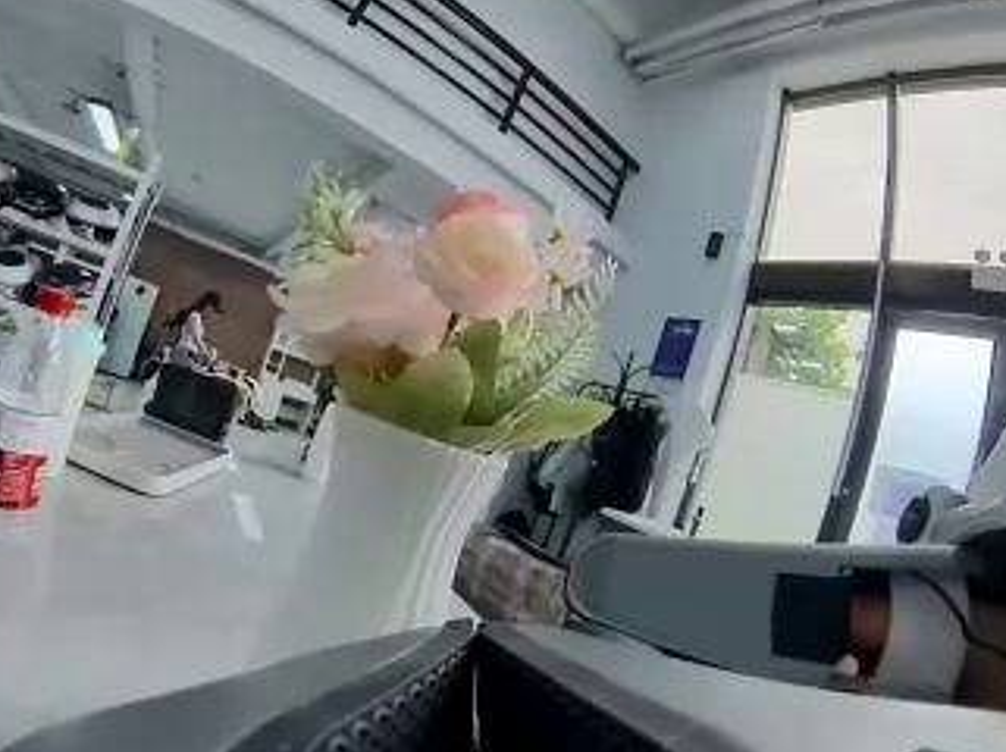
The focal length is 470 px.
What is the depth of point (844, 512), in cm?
231.8
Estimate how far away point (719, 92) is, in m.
3.528
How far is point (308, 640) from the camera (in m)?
0.173
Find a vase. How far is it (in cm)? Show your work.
Position in the image: (399, 496)
Edges: (307, 536), (450, 584)
Span in pixels = √((450 − 307)² + (584 − 536)²) = 151 px
Real span ≈ 6.2 cm
Depth = focal length × real span ÷ span in pixels = 470 × 6.2 ÷ 151 = 19.3 cm
